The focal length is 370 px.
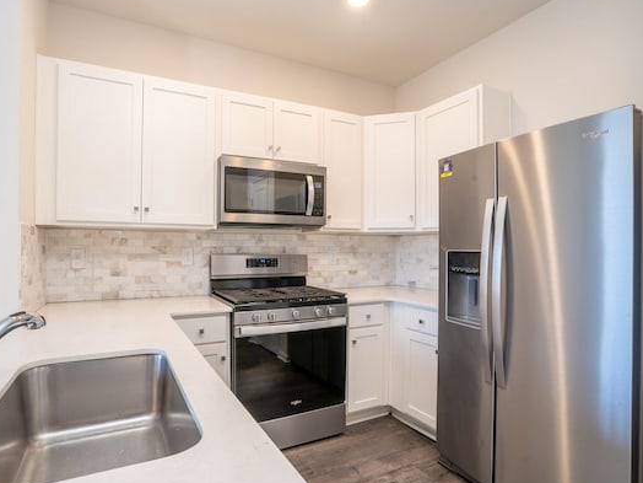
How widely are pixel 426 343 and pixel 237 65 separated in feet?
7.97

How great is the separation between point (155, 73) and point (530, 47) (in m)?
2.51

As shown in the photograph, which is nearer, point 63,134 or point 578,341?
point 578,341

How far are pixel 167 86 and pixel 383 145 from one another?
1.61 m

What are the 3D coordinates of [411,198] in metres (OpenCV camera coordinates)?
(0.68, -0.32, 2.85)

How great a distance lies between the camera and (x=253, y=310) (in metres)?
2.14

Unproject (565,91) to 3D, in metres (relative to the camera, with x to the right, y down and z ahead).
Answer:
(1.46, -0.90, 2.32)

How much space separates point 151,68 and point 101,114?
2.18ft

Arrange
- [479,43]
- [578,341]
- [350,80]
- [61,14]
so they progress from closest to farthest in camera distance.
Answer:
1. [578,341]
2. [61,14]
3. [479,43]
4. [350,80]

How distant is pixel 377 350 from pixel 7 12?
2723mm

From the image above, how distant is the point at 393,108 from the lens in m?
3.58

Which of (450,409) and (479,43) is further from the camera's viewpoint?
(479,43)

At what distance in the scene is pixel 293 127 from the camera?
8.69 ft

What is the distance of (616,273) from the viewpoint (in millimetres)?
1389

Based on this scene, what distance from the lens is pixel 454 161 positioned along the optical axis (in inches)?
80.2

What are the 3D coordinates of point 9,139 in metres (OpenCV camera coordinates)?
(-1.37, -0.45, 1.55)

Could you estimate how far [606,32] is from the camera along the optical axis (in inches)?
84.5

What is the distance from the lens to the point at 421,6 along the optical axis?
236 cm

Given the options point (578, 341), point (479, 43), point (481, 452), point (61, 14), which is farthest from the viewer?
point (479, 43)

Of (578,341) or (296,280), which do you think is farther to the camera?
(296,280)

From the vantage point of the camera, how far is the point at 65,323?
1595mm

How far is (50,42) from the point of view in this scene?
2218 millimetres

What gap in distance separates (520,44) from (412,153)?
3.09 feet
